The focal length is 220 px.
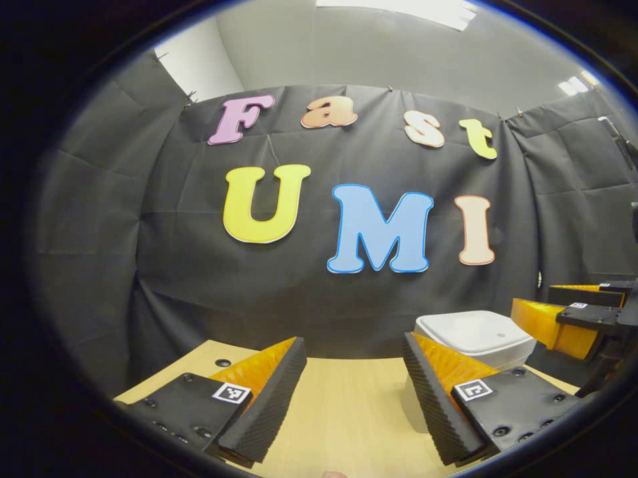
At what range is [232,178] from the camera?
2.450 ft

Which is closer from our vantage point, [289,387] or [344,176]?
[289,387]

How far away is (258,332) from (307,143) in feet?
2.790

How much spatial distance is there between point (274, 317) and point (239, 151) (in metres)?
0.760

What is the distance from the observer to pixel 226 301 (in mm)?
744

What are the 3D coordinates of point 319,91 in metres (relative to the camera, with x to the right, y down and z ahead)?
(-0.029, -0.784, 0.773)

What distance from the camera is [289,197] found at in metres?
0.739

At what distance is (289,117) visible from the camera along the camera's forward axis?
2.511ft

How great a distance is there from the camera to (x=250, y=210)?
2.430 ft

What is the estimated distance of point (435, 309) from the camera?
0.677 meters

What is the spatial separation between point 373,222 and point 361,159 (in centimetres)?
27.8

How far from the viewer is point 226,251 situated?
0.750 metres

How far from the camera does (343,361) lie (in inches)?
26.79

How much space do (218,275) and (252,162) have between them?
0.512 metres

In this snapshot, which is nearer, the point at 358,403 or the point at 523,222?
the point at 358,403

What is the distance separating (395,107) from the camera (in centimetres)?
73.1

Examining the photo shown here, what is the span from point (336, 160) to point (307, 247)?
1.222 feet

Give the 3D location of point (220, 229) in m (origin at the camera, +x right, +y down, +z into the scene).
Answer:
(-0.383, -0.043, 0.761)

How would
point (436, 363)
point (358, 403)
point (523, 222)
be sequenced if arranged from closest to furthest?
point (436, 363) → point (358, 403) → point (523, 222)

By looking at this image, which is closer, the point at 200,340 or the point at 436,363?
the point at 436,363

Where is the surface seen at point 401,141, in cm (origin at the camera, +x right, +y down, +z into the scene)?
(31.5, -45.0, 72.2)

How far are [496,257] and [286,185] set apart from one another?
2.981 ft

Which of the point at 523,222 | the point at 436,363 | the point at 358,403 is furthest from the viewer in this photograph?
the point at 523,222
